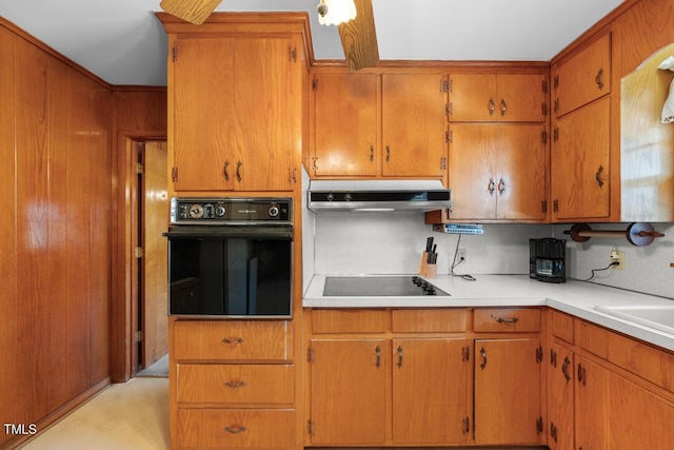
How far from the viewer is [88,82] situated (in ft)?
7.93

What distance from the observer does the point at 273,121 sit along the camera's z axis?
1.74 metres

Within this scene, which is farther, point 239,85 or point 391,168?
point 391,168

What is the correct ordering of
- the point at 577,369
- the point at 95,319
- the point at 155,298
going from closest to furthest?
1. the point at 577,369
2. the point at 95,319
3. the point at 155,298

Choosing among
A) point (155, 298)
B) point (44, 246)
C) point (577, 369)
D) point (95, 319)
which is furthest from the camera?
point (155, 298)

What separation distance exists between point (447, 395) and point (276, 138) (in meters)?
1.66

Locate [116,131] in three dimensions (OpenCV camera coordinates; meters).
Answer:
(-1.78, -0.76, 2.64)

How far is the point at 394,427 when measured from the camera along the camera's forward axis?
177cm

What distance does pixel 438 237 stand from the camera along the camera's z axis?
2525 mm

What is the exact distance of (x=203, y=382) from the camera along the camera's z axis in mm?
1715

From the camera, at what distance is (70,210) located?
2.23 metres

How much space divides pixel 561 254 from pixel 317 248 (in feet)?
5.45

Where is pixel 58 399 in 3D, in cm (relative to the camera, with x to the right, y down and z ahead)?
(-184, 115, 216)

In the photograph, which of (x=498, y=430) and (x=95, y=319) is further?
(x=95, y=319)

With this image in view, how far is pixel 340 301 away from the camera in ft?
5.69

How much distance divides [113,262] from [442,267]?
263cm

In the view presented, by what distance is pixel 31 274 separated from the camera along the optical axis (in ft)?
6.38

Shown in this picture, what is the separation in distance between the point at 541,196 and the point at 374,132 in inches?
48.4

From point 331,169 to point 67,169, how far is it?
1.79 metres

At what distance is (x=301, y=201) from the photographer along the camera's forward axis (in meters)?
1.76

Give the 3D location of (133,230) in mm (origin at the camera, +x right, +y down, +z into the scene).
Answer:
(-1707, 44, 2742)

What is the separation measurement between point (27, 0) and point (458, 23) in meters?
2.21

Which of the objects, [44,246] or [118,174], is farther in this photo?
[118,174]
